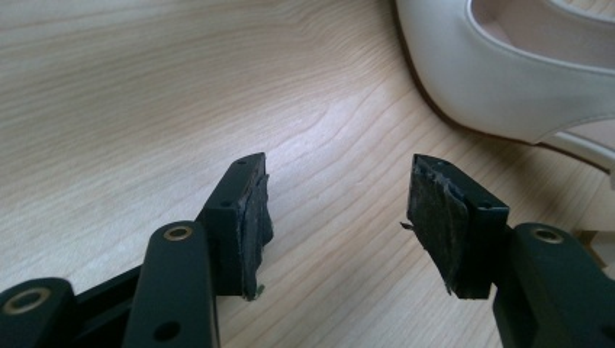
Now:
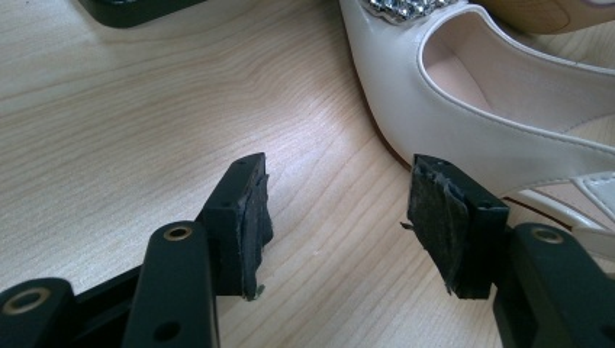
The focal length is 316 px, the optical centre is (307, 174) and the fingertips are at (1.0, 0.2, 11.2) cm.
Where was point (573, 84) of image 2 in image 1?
out of view
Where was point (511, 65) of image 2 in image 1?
[553, 27]
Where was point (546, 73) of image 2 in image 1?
[590, 33]
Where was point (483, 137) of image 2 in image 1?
[528, 79]
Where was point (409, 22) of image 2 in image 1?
out of view
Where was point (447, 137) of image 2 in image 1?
[490, 82]
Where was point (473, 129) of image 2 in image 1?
[519, 72]
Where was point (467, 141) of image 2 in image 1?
[511, 85]
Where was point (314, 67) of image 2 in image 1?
[359, 21]
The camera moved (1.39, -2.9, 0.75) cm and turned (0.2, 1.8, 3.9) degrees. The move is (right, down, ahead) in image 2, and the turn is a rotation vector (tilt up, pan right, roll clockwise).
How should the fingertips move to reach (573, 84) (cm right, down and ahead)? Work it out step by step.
Same point in image 1: out of view, so can't triangulate
Depth ≈ 13.9 cm
Right of the camera = (x - centre x) · depth / focal length = (573 - 307) · 13.9 / 316 = 11.7 cm
Down from the camera = (y - centre y) · depth / focal length = (84 - 174) · 13.9 / 316 = -4.0 cm
From the fingertips = (right, down, depth) - fingertips = (11.7, -4.0, 13.9) - (1.0, 0.2, 11.2) = (10.7, -4.2, 2.7) cm
Would the fingertips close on that exact spot? no
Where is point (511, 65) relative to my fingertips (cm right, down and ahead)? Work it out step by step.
Same point in image 1: (553, 27)
Lens distortion: small
With the camera's turn undone = (553, 27) rotated by (-0.2, -1.8, -3.9) degrees = (527, 16)
Disparity in y = 16 - 65 = -49 px
Pixels from centre = 16 - 174 = -158 px
Depth = (focal length · move down - pixels from centre · move ahead) / disparity = (316 · (-2.9) - (-158) · 0.75) / (-49) = (-916.4 - (-118.5)) / (-49) = -797.9 / (-49) = 16.3 cm
Right of the camera = (x - centre x) · depth / focal length = (511 - 307) · 16.3 / 316 = 10.5 cm
Down from the camera = (y - centre y) · depth / focal length = (65 - 174) · 16.3 / 316 = -5.6 cm
From the fingertips = (right, down, depth) - fingertips = (10.5, -5.6, 16.3) - (1.0, 0.2, 11.2) = (9.5, -5.8, 5.1) cm
Would the fingertips close on that exact spot? no
